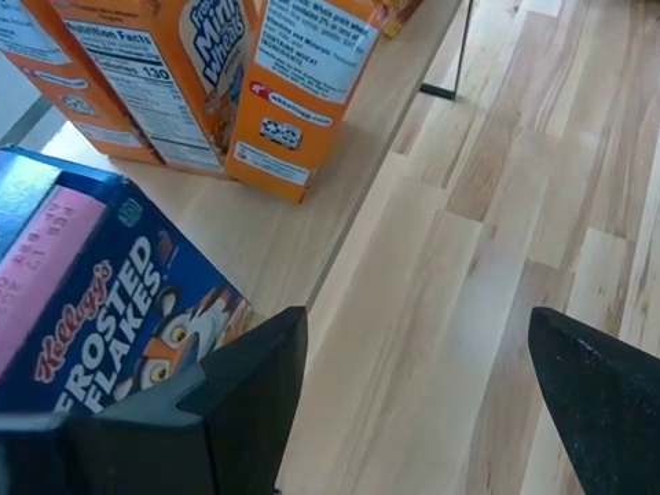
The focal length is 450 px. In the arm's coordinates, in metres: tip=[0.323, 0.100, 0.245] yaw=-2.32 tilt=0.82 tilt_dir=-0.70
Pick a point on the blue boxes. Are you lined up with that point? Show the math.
Blue boxes: at (52, 316)
Spot straight below the gripper: (416, 430)
Offset right in the picture ≈ -0.089 m
Offset up in the picture ≈ 0.002 m
Picture right, in the arm's axes = (cos(yaw), sin(yaw)) = (cos(-2.32), sin(-2.32)) = (-0.681, -0.732)
Picture up, in the arm's axes = (-sin(yaw), cos(yaw)) = (0.732, -0.681)
Move = offset right · picture right + offset up · picture up = -0.089 · (-0.681, -0.732) + 0.002 · (0.732, -0.681) = (0.062, 0.064) m
New position = tip + move = (0.323, 0.100) + (0.062, 0.064) = (0.385, 0.164) m
Length of the move = √(0.062² + 0.064²) = 0.089 m
Lined up (within 0.02 m)? 0.089 ≥ 0.02, so no
